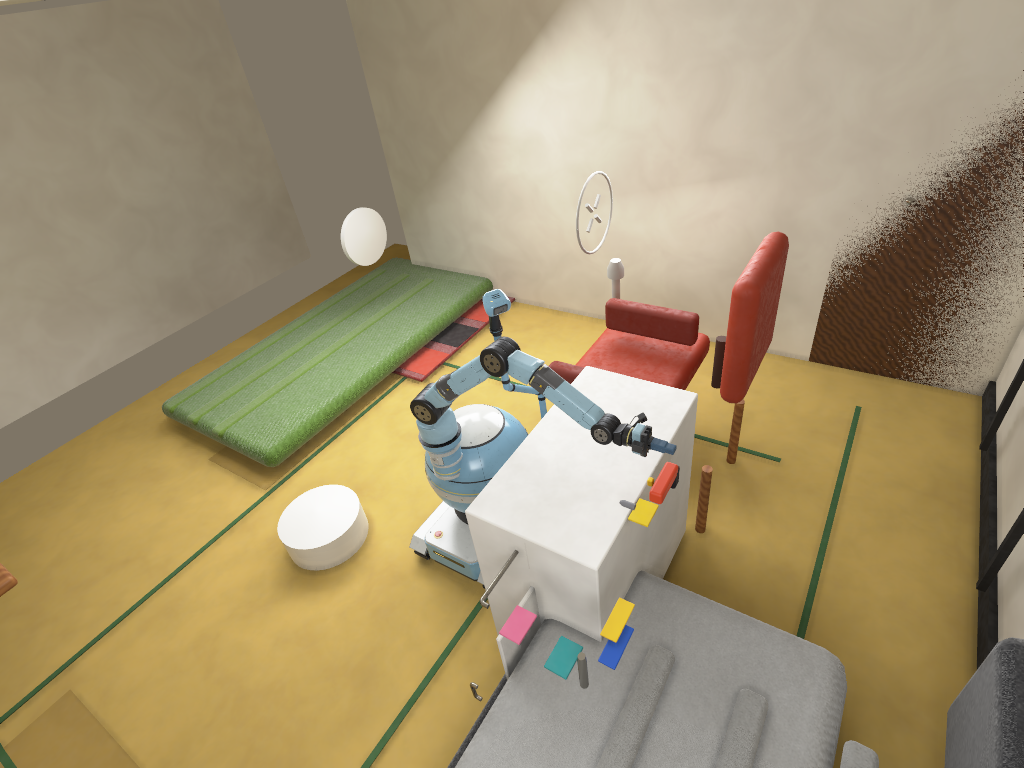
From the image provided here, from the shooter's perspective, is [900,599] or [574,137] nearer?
[900,599]

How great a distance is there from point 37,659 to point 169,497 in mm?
1034

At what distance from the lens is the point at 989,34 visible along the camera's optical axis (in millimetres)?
2522

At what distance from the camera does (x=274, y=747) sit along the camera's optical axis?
231.1cm

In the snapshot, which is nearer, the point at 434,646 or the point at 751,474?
the point at 434,646

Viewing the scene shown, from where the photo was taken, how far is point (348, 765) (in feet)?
7.30

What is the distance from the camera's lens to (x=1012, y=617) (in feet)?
6.91

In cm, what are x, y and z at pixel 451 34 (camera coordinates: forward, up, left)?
(391.5, 241.5, 41.8)

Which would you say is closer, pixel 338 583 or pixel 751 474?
pixel 338 583

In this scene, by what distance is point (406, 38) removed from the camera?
4.12 metres

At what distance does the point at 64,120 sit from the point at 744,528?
18.128ft

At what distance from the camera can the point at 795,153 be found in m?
3.20

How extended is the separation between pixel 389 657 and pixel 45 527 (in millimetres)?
2536

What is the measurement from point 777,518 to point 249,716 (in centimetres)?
262.3

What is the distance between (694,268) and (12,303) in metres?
5.09

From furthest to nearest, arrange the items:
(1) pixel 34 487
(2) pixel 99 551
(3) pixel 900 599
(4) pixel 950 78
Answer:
(1) pixel 34 487 → (2) pixel 99 551 → (4) pixel 950 78 → (3) pixel 900 599

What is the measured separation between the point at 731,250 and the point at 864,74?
3.781 feet

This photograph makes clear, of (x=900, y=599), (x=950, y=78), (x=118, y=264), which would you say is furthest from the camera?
(x=118, y=264)

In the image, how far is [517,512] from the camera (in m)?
1.97

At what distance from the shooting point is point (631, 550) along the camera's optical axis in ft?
6.72

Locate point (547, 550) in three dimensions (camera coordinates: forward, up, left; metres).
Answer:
(1.846, -0.543, -0.116)

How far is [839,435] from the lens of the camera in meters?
3.28

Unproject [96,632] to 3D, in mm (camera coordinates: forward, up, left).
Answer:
(2851, -1251, 2091)
